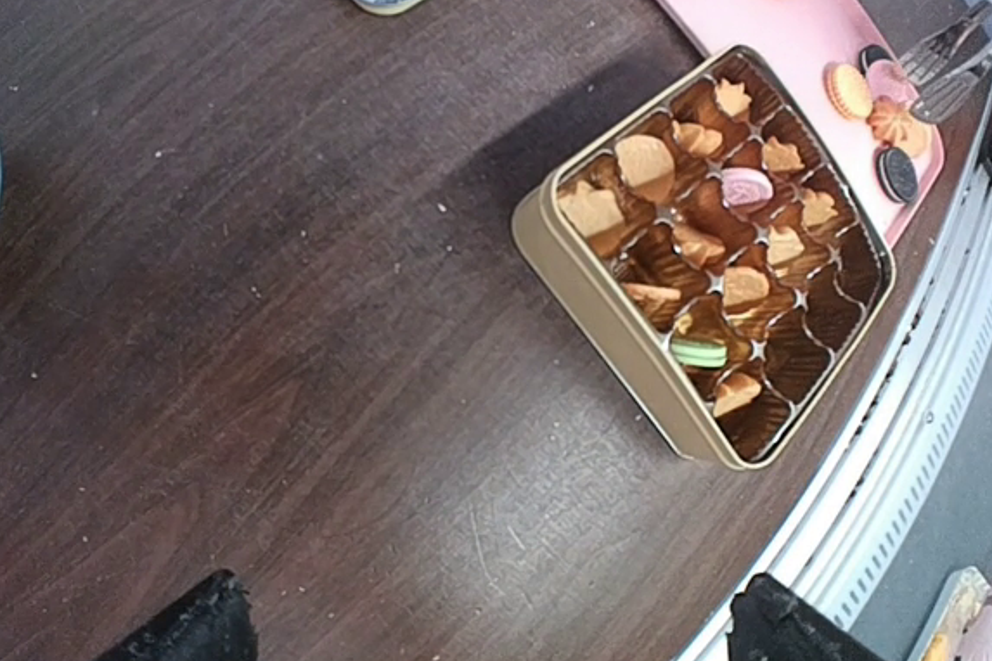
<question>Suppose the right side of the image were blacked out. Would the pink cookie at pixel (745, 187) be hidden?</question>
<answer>Yes.</answer>
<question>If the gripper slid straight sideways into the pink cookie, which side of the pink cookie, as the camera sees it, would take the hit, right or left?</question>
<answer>Left.</answer>
